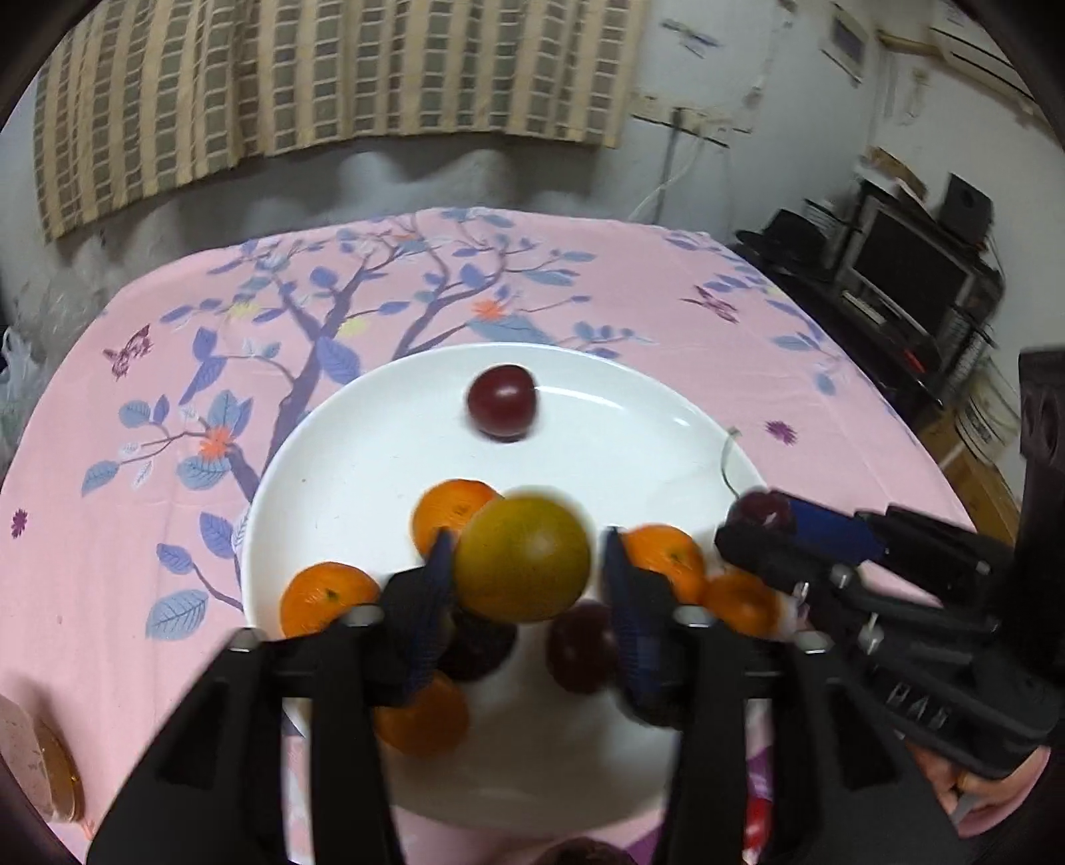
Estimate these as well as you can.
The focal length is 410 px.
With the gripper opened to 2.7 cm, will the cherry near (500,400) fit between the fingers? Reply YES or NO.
NO
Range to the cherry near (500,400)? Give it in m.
0.218 m
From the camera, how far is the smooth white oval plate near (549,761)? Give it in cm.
12.4 cm
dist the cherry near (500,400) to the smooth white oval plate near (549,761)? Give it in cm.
17.6 cm
